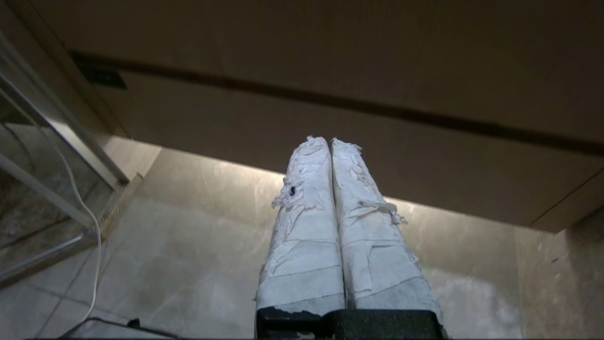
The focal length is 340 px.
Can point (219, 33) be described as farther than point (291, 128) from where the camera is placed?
No

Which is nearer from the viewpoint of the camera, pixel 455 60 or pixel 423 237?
pixel 455 60

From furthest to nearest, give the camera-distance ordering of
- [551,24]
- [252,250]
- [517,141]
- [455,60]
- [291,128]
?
[252,250], [291,128], [517,141], [455,60], [551,24]

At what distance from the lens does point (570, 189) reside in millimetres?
613

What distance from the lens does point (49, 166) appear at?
799 millimetres

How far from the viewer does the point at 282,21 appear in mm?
485

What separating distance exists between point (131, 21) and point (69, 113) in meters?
0.361

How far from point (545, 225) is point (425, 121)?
396 millimetres

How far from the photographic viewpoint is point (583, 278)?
638 millimetres

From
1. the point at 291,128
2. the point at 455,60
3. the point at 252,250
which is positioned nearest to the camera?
the point at 455,60

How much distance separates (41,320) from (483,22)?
3.762 feet

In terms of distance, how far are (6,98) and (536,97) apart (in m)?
0.943

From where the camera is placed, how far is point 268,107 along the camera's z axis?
655mm

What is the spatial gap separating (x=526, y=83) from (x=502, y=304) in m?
0.625

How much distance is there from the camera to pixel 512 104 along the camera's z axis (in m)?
0.494

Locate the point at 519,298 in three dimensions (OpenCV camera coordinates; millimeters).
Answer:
(545, 322, 850)

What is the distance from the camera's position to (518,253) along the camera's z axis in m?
0.905

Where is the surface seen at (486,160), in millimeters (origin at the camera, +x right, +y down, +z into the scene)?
(334, -17, 616)

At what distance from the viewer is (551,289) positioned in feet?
2.431

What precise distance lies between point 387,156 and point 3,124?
77.6cm

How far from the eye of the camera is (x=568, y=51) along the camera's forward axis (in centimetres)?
40.7

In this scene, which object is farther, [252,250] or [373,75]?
[252,250]

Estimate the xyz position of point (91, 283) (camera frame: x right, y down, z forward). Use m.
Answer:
(-0.571, 0.308, 0.915)
